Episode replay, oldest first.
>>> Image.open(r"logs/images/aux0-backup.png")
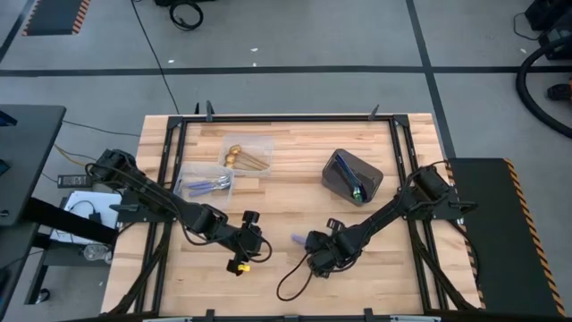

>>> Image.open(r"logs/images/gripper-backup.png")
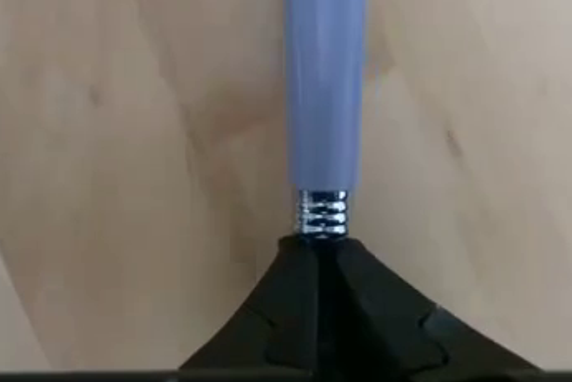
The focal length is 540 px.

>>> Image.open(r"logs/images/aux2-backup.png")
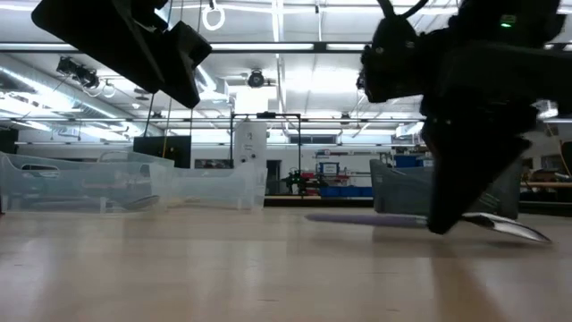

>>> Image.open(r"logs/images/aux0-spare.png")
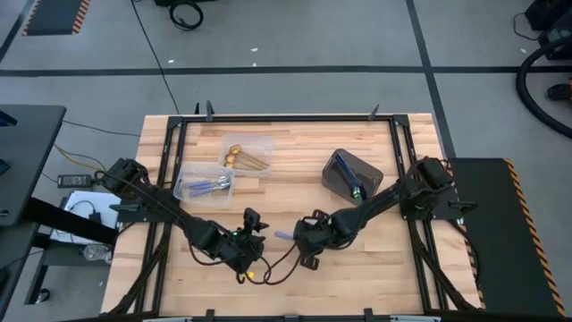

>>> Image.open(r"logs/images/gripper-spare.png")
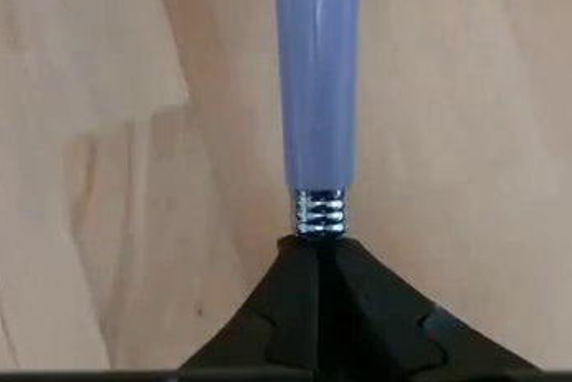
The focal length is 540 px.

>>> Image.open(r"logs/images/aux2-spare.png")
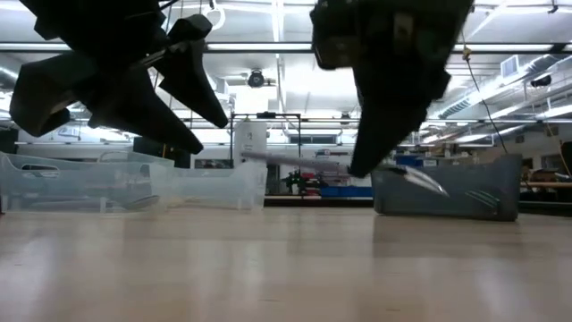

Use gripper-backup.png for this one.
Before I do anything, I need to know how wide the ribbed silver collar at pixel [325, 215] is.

10 mm

